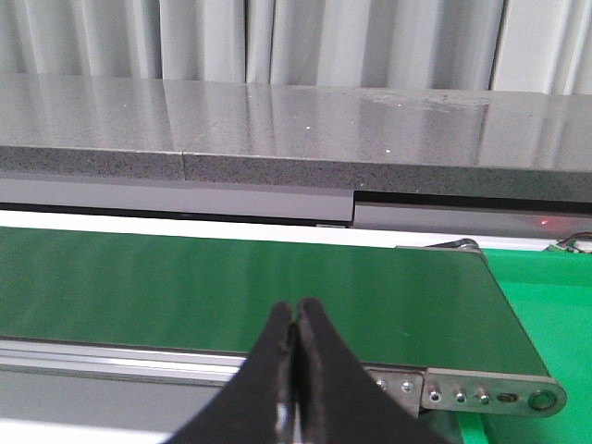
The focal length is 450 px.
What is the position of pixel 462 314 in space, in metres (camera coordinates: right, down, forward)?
(0.121, 0.074, 0.325)

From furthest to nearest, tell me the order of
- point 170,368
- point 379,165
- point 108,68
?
point 108,68 → point 379,165 → point 170,368

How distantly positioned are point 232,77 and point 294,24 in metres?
0.192

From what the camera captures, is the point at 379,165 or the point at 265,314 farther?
the point at 379,165

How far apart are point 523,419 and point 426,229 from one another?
0.306 meters

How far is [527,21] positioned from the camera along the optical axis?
102.8 cm

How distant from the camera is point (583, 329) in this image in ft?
1.384

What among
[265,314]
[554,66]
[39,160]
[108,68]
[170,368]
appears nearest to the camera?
[170,368]

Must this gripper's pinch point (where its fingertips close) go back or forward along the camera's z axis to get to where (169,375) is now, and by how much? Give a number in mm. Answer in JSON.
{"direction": "forward", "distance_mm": 177}

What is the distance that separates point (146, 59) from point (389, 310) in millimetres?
1015

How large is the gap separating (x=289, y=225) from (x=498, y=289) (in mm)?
314

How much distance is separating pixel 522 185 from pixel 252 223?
342 mm

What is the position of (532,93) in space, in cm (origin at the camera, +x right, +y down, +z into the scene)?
(55.8, -27.4, 107.2)

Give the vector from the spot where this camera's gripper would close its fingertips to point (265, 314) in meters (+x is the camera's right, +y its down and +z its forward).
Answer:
(-0.022, 0.041, 0.205)

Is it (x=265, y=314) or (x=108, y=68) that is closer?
(x=265, y=314)

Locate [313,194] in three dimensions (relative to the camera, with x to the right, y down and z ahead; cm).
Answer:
(2.7, -2.2, 59.8)

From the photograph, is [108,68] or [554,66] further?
[108,68]

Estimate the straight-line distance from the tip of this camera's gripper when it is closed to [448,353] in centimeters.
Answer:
20.5

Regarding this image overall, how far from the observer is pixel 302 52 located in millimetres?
1116

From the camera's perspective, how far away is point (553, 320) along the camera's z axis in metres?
0.434

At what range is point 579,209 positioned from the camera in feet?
1.904

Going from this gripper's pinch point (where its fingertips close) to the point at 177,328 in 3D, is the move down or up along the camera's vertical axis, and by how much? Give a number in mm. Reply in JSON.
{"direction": "down", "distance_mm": 47}

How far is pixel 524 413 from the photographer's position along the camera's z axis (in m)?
0.276

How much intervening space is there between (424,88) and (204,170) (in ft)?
2.325

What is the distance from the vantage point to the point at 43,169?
0.600m

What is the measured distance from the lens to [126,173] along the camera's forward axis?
0.590m

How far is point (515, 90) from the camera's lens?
1.092m
